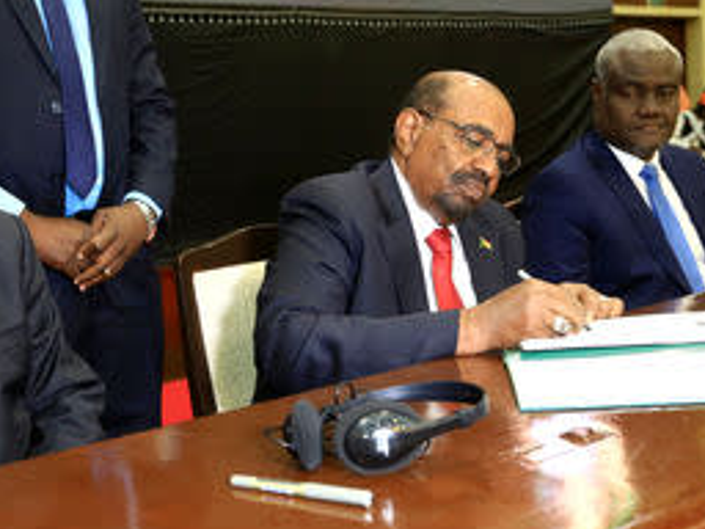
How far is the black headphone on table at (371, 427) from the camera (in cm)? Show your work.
Endpoints: (278, 430), (484, 416)
Real size ≈ 19.1 cm
Size in pixels = √((484 − 278)² + (430 − 416)²) = 206 px
Focal length ≈ 1060 px
Depth = focal length × real size ÷ size in pixels = 1060 × 19.1 ÷ 206 = 98.3 cm
